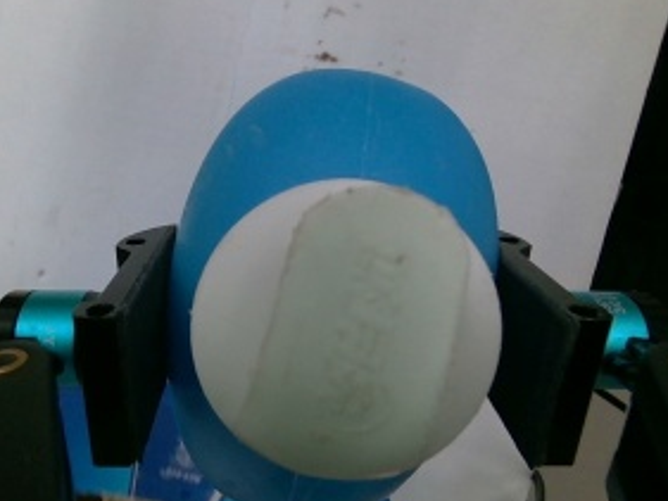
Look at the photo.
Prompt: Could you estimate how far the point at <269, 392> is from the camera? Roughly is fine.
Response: 3 inches

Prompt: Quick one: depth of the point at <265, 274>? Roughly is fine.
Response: 3 inches

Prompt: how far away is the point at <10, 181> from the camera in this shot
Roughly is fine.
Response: 14 inches

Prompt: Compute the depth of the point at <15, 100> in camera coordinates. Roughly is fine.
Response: 14 inches

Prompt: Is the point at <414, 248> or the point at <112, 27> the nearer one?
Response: The point at <414, 248>

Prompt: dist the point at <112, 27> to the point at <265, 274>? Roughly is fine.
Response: 14 inches

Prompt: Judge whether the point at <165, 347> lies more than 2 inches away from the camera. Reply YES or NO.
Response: YES

